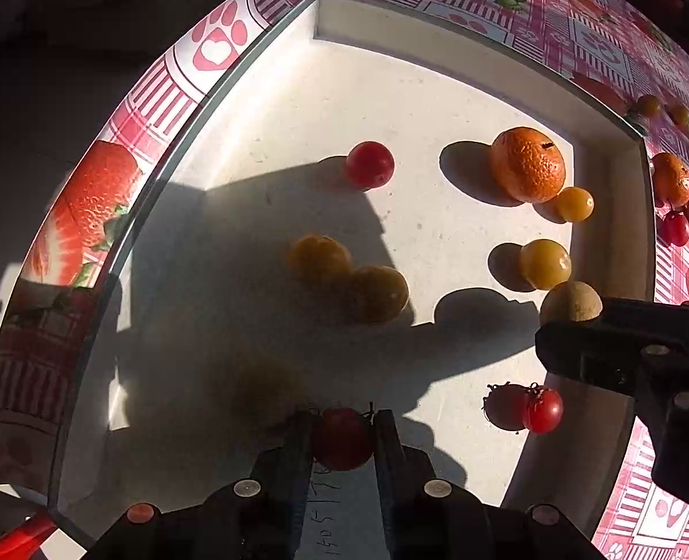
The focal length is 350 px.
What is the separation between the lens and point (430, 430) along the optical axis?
129mm

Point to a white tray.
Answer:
[610, 129]

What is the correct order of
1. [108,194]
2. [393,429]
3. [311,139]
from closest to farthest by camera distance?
[393,429] → [108,194] → [311,139]

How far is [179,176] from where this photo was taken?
12.9 centimetres

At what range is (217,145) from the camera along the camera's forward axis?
14.6 centimetres

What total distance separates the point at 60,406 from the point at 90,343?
0.189ft

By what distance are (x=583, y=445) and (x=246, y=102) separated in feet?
0.75

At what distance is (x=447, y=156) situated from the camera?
6.45 inches

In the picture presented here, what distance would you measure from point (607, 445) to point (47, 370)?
25.3 centimetres

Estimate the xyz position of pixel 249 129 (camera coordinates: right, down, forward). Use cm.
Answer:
(-4.7, -7.7, 16.2)

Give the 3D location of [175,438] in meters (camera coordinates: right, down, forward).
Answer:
(-0.070, 0.063, 0.123)

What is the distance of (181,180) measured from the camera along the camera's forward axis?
13.2cm

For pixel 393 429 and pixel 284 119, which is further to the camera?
pixel 284 119

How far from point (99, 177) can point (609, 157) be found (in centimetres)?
28.1

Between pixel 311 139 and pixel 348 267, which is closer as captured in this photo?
pixel 348 267

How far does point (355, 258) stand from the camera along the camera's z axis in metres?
0.15

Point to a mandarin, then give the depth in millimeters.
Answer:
[528, 164], 134 millimeters

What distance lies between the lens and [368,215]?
0.15 meters

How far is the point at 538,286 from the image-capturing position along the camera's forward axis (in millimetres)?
138
